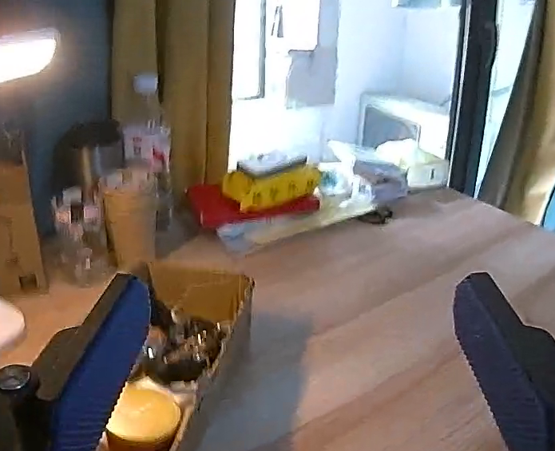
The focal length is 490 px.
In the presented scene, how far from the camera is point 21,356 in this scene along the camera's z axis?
0.446 m

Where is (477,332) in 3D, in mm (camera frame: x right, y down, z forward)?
(45, 26, 105)

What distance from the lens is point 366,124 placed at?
8.843 ft

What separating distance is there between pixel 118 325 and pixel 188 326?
1.207 feet

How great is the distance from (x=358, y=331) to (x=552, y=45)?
0.994m

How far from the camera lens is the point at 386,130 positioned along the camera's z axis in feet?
8.457

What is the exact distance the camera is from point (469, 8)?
1.119 meters

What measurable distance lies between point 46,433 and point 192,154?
68.1 centimetres

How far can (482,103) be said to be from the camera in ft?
4.101

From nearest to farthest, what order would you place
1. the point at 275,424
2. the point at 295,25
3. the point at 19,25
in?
the point at 275,424
the point at 19,25
the point at 295,25

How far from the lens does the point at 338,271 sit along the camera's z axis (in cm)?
62.0

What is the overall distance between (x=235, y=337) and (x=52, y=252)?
340mm

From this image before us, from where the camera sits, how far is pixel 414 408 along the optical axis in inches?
16.20

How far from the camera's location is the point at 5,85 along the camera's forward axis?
1.705 ft

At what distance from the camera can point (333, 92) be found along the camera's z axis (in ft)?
8.490

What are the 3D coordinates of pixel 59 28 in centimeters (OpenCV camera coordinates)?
(-27.5, -23.4, 53.4)

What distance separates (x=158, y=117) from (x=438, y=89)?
2289 millimetres

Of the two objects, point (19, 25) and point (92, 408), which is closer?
point (92, 408)

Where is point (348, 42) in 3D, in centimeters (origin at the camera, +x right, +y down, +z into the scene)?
(38.0, -97.3, 249.7)

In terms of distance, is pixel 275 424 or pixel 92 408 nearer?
pixel 92 408

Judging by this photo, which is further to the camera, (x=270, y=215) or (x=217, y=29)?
(x=270, y=215)

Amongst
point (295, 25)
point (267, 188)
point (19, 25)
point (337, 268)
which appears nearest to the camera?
point (19, 25)

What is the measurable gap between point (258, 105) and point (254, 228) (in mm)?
1899
